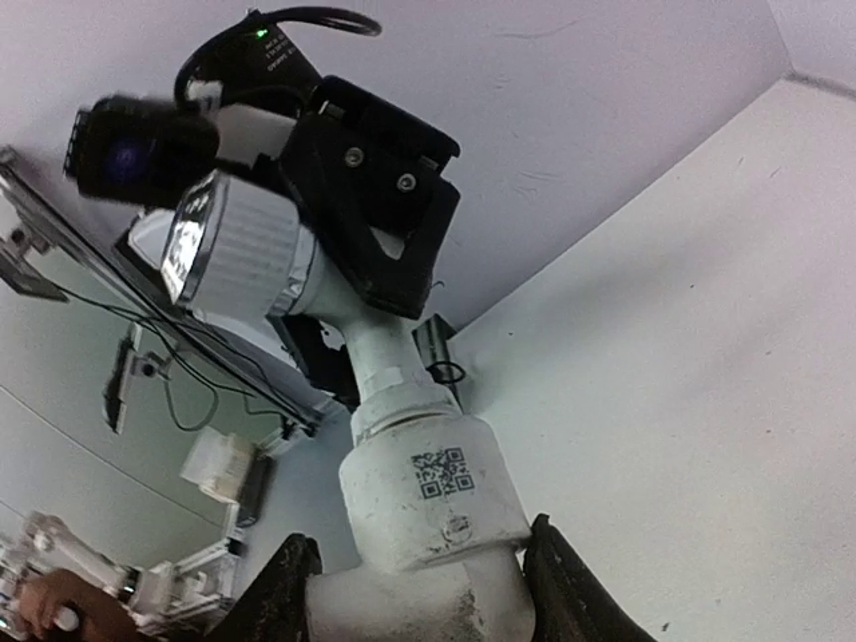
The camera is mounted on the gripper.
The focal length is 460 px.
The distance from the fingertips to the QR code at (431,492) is 1.9 cm.
